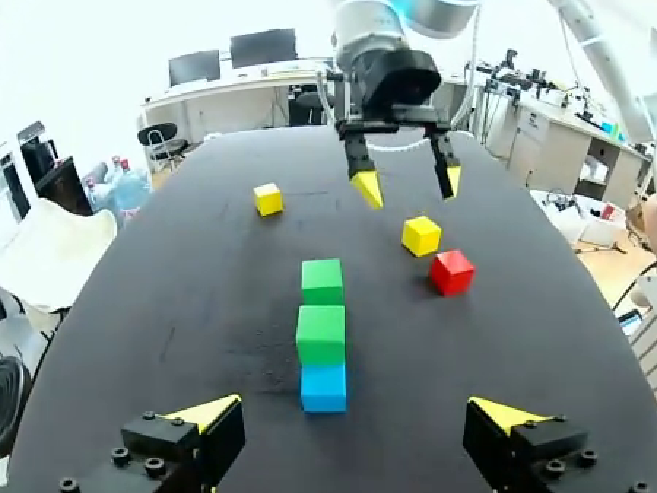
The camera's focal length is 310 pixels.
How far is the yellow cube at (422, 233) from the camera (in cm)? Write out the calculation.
Actual size ≈ 3.9 cm
Edge pixels: (408, 248), (432, 223)
Size in the image = √((432 - 408)² + (248 - 223)²) = 35 px
Depth = focal length · actual size / size in the image = 310 · 3.9 / 35 = 34.5 cm
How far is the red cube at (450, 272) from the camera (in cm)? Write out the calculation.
Actual size ≈ 3.9 cm
Edge pixels: (436, 285), (466, 259)
Size in the image = √((466 - 436)² + (285 - 259)²) = 40 px
Depth = focal length · actual size / size in the image = 310 · 3.9 / 40 = 30.2 cm
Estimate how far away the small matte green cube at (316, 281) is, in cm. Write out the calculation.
Actual size ≈ 2.9 cm
Edge pixels: (301, 281), (340, 281)
Size in the image = 340 - 301 = 39 px
Depth = focal length · actual size / size in the image = 310 · 2.9 / 39 = 23.1 cm
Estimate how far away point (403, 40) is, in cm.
26.4
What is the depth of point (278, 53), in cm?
213.9
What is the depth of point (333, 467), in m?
0.186
